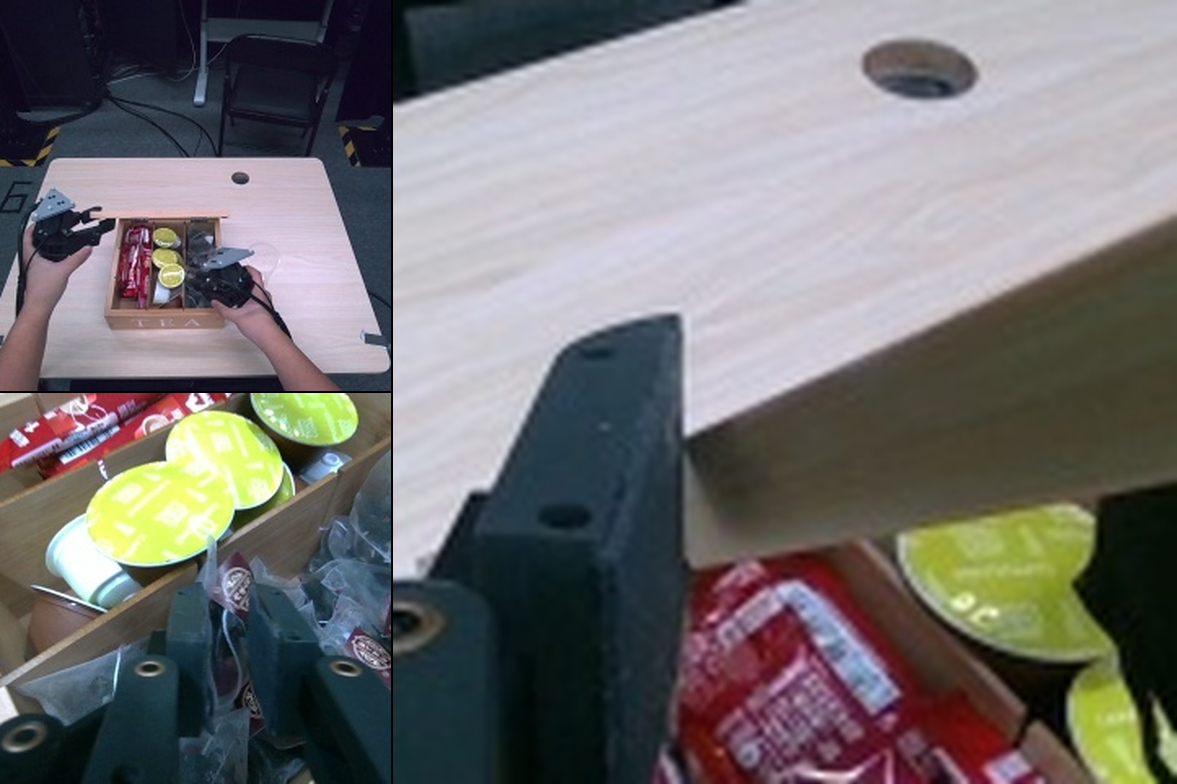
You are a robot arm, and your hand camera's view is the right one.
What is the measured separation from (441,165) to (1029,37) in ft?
0.881

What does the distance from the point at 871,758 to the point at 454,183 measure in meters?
0.311

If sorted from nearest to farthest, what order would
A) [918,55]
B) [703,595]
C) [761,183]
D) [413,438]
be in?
[703,595] < [413,438] < [761,183] < [918,55]

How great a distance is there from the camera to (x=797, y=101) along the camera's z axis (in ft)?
1.695

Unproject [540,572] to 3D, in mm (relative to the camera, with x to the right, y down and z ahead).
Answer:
(-15, 11, 76)

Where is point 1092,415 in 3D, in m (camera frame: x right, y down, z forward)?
(0.016, 0.001, 0.067)

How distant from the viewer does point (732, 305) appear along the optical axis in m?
0.425

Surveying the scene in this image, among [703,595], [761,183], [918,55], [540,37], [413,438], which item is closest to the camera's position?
[703,595]

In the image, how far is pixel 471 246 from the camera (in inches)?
17.30

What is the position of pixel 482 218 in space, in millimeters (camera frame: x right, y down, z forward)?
(-108, -62, 450)

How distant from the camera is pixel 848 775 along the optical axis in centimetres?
22.1

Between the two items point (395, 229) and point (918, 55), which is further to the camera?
point (918, 55)

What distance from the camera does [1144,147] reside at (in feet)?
1.673

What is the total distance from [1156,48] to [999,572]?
0.384 meters

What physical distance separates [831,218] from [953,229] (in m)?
0.045

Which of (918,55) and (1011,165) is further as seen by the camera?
(918,55)

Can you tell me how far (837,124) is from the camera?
0.507 m

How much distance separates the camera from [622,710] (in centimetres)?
7.9

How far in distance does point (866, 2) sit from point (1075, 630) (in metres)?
0.403

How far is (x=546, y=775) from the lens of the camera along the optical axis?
0.079 m

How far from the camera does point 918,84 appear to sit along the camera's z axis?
0.535 meters

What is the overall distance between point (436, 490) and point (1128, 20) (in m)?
0.398

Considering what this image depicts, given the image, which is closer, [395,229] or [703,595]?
[703,595]
